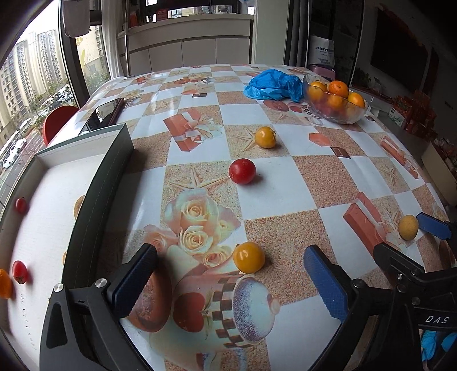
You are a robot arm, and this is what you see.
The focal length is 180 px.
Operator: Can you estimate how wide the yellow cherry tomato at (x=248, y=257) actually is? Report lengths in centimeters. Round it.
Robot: About 2 centimeters
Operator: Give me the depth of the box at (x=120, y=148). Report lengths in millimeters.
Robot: About 151 millimeters
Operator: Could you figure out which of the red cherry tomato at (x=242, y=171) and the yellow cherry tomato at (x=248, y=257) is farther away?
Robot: The red cherry tomato
